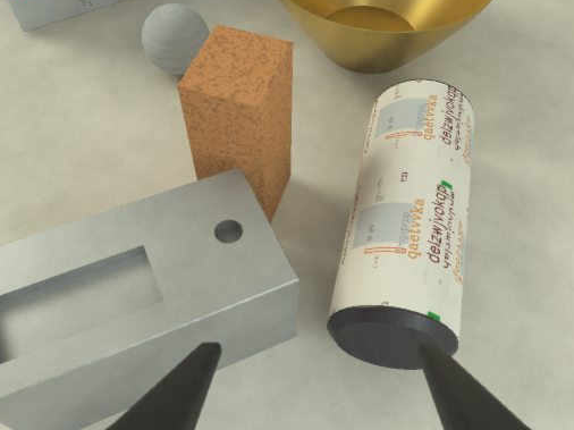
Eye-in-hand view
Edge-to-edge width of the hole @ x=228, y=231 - 11 millimeters
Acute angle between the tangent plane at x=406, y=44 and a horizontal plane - 61 deg
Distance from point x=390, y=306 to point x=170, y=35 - 204 millimeters
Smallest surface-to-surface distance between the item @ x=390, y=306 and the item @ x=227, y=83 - 36 millimeters
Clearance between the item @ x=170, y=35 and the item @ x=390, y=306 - 108 millimeters
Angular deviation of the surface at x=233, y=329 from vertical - 0 deg
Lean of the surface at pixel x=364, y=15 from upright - 90 deg
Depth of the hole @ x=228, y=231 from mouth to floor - 7 millimeters
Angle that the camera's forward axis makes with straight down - 35 deg
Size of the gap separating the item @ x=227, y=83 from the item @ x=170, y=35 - 64 millimeters
